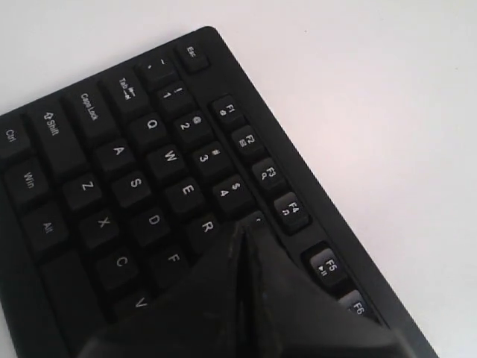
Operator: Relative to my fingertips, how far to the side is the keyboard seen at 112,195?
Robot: left 57 millimeters
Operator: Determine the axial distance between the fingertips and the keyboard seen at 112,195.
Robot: 48 millimeters
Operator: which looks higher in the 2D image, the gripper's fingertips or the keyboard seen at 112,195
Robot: the keyboard seen at 112,195
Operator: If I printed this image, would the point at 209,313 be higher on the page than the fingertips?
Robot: no
